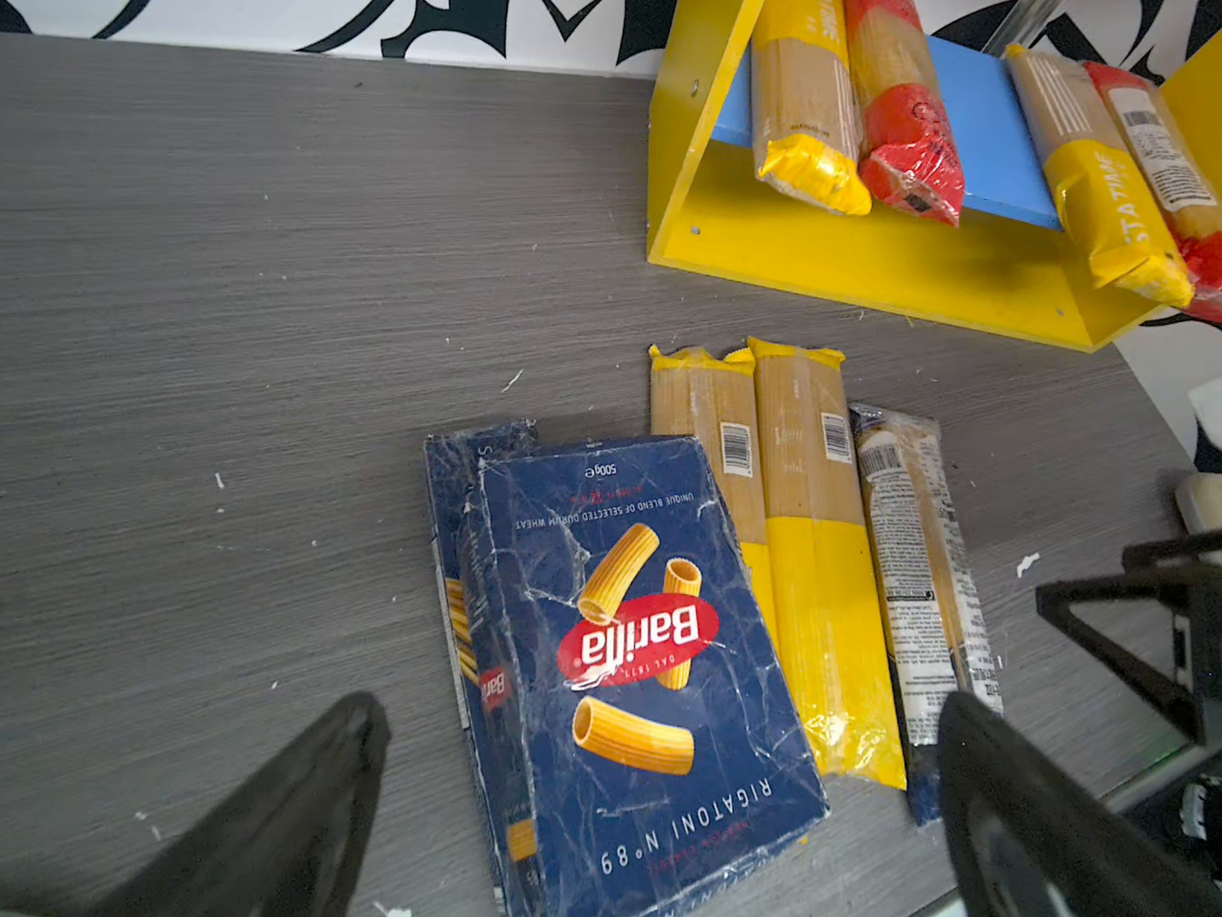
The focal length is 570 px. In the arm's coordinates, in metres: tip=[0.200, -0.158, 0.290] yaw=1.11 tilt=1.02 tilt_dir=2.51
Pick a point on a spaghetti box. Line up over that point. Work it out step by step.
Spaghetti box: at (645, 738)
Where the gripper would land: (534, 752)
Offset right in the picture ≈ 0.053 m
Offset up in the picture ≈ 0.005 m
Picture right, in the arm's axes = (cos(yaw), sin(yaw)) = (cos(1.11), sin(1.11)) = (0.445, 0.896)
Picture up, in the arm's axes = (-sin(yaw), cos(yaw)) = (-0.896, 0.445)
Move = offset right × picture right + offset up × picture up = 0.053 × (0.445, 0.896) + 0.005 × (-0.896, 0.445) = (0.019, 0.050) m
New position = tip + move = (0.200, -0.158) + (0.019, 0.050) = (0.219, -0.108) m
Distance to move = √(0.019² + 0.050²) = 0.053 m
Lined up to begin with (within 0.02 m)? 0.053 ≥ 0.02, so no
